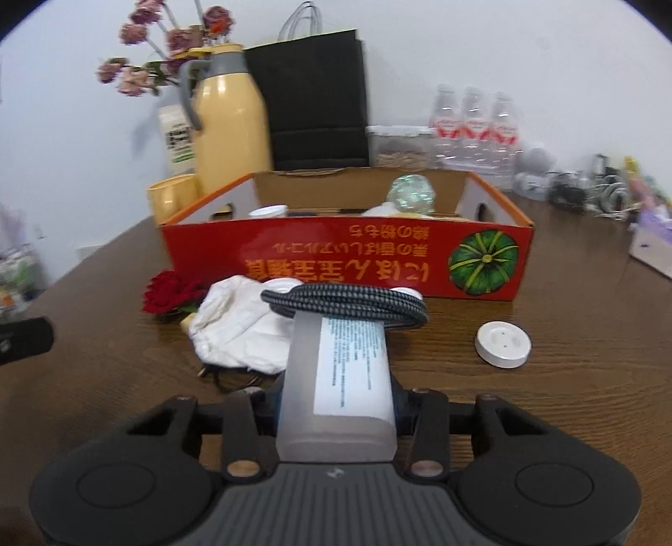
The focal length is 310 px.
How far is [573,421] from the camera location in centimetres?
14.0

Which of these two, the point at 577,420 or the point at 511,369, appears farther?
the point at 511,369

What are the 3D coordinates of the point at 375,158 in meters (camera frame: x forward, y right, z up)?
(0.547, 0.072, 0.275)

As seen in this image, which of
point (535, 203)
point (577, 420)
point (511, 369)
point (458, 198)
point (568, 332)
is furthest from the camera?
point (535, 203)

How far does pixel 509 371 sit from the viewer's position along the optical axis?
0.183 metres

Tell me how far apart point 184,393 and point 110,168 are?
102.3cm

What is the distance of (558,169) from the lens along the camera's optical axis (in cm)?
54.8

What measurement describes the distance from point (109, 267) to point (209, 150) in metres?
0.251

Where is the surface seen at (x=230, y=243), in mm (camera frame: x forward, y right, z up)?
(255, -92, 51)

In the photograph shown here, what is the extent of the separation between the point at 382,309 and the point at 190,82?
688 millimetres

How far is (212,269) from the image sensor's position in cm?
27.5

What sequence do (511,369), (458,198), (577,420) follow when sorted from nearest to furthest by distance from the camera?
1. (577,420)
2. (511,369)
3. (458,198)

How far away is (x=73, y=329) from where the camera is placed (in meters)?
0.249

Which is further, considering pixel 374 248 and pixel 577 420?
pixel 374 248

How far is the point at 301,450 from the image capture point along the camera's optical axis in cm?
8.1

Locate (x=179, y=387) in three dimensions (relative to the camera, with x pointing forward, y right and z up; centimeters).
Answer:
(18.8, -10.8, -5.8)

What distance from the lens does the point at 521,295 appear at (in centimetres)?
25.5

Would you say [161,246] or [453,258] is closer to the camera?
[453,258]

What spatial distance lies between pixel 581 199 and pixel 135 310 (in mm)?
813

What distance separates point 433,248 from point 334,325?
0.142 m

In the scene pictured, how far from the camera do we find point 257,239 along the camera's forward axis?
248 millimetres

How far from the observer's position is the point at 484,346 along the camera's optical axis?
0.627 feet

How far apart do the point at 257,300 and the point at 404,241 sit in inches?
4.64
